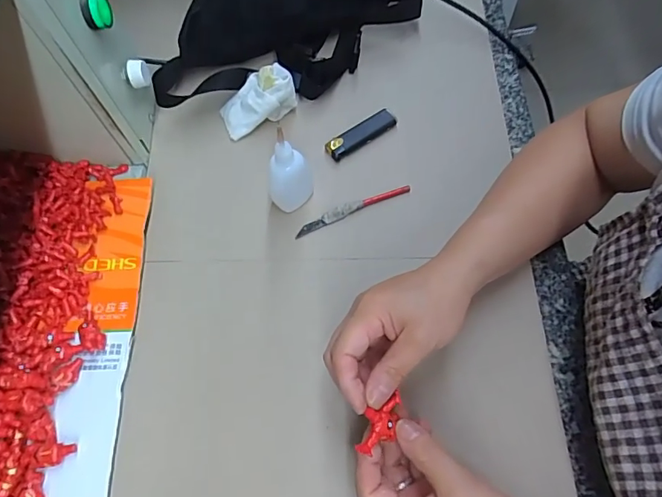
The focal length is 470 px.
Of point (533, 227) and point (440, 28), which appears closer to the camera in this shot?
point (533, 227)

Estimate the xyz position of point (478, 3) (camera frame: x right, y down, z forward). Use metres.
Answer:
(0.339, -0.560, 1.067)

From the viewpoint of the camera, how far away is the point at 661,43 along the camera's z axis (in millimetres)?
1688

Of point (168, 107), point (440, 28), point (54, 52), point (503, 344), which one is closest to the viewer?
point (54, 52)

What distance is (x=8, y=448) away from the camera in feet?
1.145

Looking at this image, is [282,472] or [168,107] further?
[168,107]

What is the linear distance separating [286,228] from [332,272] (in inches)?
2.63

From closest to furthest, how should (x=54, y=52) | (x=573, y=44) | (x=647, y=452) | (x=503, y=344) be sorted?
(x=647, y=452)
(x=54, y=52)
(x=503, y=344)
(x=573, y=44)

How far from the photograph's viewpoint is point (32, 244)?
422 mm

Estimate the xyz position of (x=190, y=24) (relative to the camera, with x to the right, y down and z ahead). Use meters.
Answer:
(-0.153, -0.244, 0.508)

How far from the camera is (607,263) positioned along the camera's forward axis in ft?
1.059

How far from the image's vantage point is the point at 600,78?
5.694 feet

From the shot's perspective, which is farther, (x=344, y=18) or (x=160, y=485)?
(x=344, y=18)

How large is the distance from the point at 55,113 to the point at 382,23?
36.5 centimetres

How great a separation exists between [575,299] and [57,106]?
1.590 ft

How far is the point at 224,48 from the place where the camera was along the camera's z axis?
0.532m

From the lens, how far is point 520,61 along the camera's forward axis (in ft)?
1.801

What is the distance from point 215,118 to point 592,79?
170.4cm

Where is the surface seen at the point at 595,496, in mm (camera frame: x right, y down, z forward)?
(197, 184, 346)

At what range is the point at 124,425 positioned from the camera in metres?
0.370

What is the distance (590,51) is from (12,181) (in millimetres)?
1832

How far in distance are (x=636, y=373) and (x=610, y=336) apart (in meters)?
0.026

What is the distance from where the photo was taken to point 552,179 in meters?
0.377
